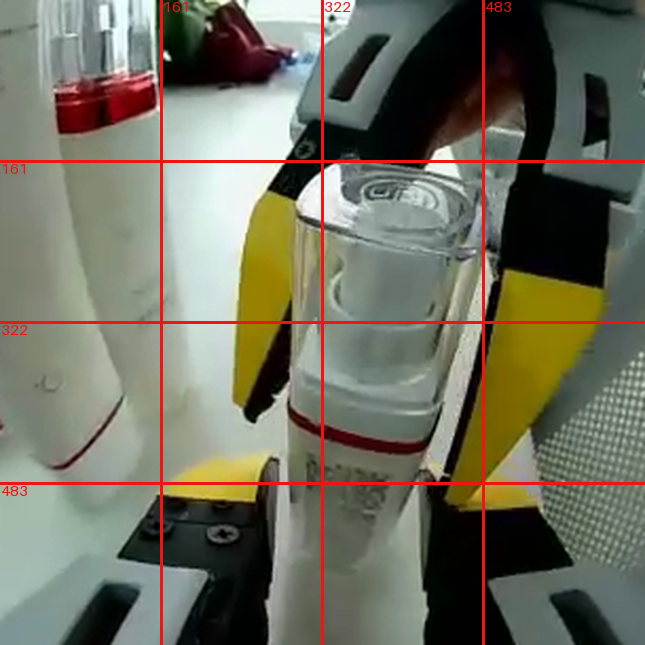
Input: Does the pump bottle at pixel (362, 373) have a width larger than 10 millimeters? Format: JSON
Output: {"estimate": true}
